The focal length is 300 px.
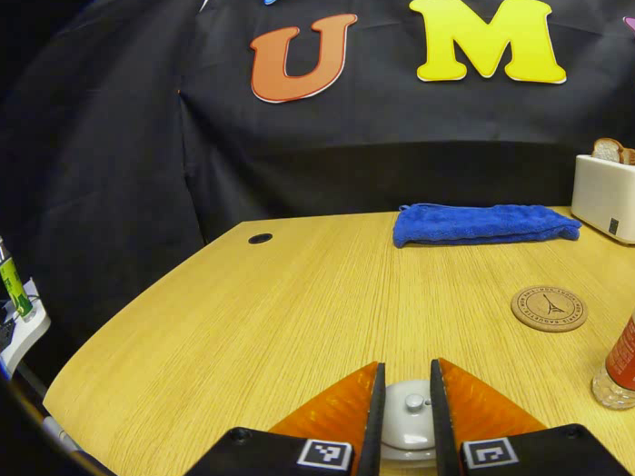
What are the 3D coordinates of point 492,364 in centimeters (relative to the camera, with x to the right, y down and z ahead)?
(13.6, 12.1, 18.5)

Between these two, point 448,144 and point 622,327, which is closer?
point 622,327

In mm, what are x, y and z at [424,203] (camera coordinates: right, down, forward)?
(233, -90, 603)

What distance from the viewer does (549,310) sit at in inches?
8.60

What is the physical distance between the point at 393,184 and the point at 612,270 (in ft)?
1.57

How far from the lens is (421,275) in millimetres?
361

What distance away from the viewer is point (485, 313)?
0.831ft

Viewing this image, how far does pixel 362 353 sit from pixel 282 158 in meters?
0.58

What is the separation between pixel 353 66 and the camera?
0.57 metres

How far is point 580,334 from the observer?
0.17 m

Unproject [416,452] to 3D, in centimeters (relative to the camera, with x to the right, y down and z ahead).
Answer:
(3.4, 11.1, 9.2)

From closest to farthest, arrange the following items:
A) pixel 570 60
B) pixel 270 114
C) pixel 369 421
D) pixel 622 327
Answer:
pixel 369 421 < pixel 622 327 < pixel 570 60 < pixel 270 114

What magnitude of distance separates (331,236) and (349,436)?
49.4 cm

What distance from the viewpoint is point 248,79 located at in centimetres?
67.8

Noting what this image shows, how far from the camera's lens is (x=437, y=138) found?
1.752ft

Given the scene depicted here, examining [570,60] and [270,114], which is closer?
[570,60]

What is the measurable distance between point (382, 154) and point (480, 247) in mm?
318

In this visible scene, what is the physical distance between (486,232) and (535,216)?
4.73 inches

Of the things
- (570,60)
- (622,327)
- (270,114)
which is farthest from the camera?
(270,114)

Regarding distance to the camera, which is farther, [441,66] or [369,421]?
[441,66]

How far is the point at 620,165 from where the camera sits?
253 millimetres

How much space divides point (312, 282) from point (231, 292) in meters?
0.12

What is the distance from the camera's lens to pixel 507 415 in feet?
0.24
